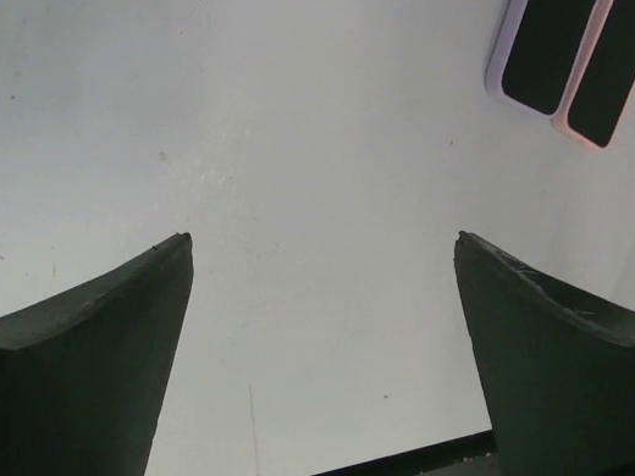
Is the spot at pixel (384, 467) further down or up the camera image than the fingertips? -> down
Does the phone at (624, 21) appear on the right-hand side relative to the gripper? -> yep
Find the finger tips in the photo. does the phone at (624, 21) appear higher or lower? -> higher
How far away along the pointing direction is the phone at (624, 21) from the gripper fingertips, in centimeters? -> roughly 23.9 cm
